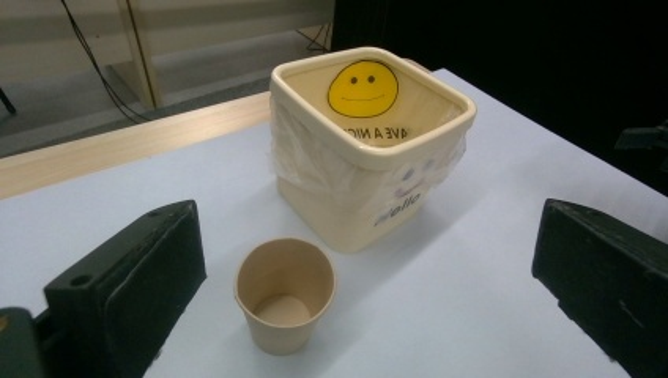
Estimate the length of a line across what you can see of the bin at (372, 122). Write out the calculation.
Actual size ≈ 20.5 cm
Edges: (291, 206), (409, 63)
Apparent size = sqrt((409 - 291)^2 + (206 - 63)^2) = 185 px
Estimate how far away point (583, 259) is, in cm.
7.4
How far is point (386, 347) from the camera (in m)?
0.303
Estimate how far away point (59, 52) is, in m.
1.162
